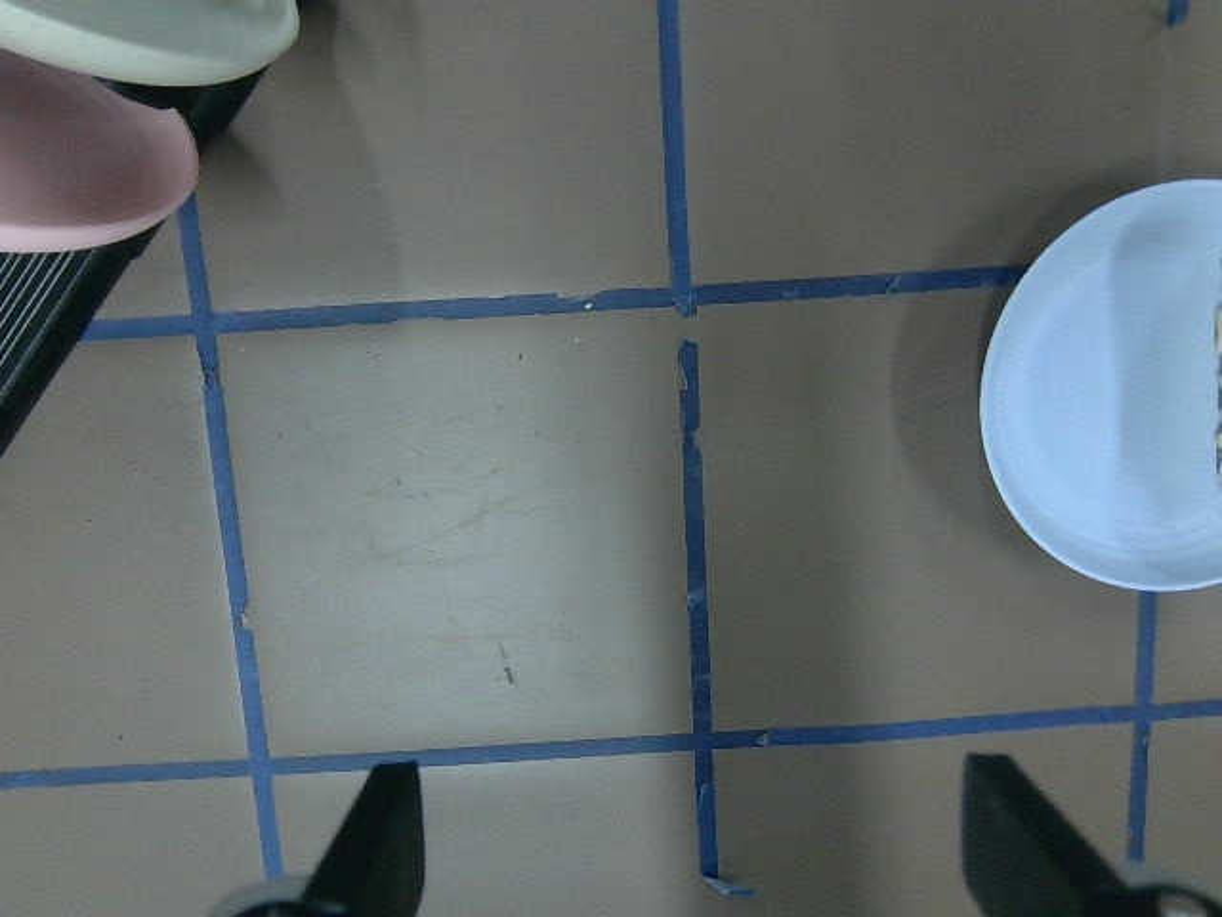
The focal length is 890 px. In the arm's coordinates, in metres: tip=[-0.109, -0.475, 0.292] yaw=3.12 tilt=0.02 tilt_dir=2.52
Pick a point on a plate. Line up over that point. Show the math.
Plate: pixel (1100, 363)
Going straight down, the gripper lands at: (632, 499)
Gap right in the image ≈ 0.239 m
Gap up in the image ≈ 0.064 m
Image right, in the arm's axes = (cos(yaw), sin(yaw)) = (cos(3.12), sin(3.12)) = (-1.000, 0.022)
Image up, in the arm's axes = (-sin(yaw), cos(yaw)) = (-0.022, -1.000)
Move = gap right × image right + gap up × image up = 0.239 × (-1.000, 0.022) + 0.064 × (-0.022, -1.000) = (-0.240, -0.059) m
Goal = tip + move = (-0.109, -0.475) + (-0.240, -0.059) = (-0.349, -0.534) m
Distance to move = √((-0.240)² + (-0.059)²) = 0.247 m
Lined up to begin with (within 0.02 m)? 0.247 ≥ 0.02, so no
